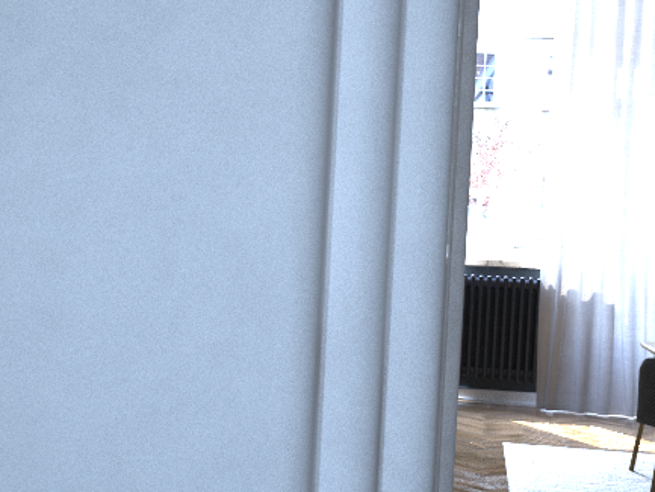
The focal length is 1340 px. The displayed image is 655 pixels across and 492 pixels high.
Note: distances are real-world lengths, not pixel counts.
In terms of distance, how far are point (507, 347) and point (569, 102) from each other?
1443 mm

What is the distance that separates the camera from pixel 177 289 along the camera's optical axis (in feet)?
0.99

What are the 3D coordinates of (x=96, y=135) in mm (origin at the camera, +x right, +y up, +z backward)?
(-53, 25, -302)

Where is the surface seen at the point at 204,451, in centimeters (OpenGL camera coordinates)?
(-3, -5, -30)

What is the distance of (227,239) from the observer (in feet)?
0.98

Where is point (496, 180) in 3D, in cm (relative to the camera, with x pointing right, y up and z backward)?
(100, 39, -815)

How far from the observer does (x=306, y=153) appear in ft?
0.98

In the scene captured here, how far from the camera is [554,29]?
26.6 ft

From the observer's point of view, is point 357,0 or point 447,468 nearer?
point 357,0

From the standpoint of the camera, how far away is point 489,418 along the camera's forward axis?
284 inches

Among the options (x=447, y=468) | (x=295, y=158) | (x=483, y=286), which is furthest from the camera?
(x=483, y=286)

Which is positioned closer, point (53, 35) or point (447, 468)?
point (53, 35)

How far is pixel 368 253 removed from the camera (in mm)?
312

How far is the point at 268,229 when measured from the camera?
30 cm

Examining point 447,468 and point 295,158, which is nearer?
point 295,158

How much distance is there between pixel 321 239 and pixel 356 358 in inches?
1.2

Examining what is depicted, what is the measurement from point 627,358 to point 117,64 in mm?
7540

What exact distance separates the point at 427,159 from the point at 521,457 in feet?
18.7

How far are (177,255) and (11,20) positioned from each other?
0.07m

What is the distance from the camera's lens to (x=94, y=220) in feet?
1.00

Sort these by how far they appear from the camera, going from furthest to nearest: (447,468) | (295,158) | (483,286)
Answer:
(483,286) > (447,468) > (295,158)

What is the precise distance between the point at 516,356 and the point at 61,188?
7.58 metres

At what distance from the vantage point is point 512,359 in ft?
25.5
